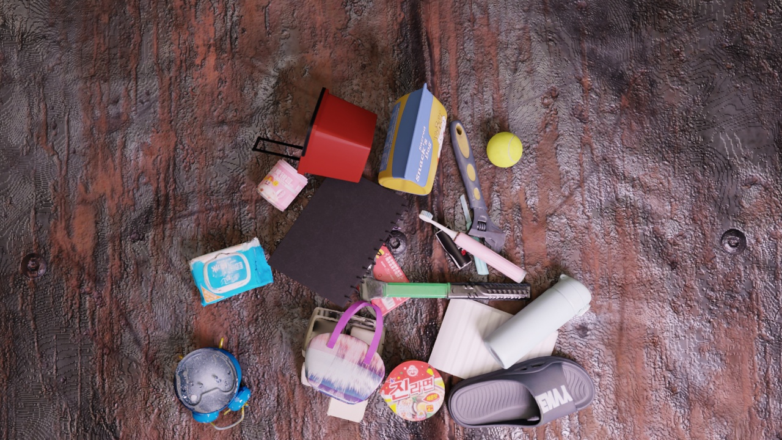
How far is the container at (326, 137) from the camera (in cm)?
100.4
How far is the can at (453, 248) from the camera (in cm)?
105.0
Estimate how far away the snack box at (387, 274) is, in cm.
105.3
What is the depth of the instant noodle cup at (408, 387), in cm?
99.5
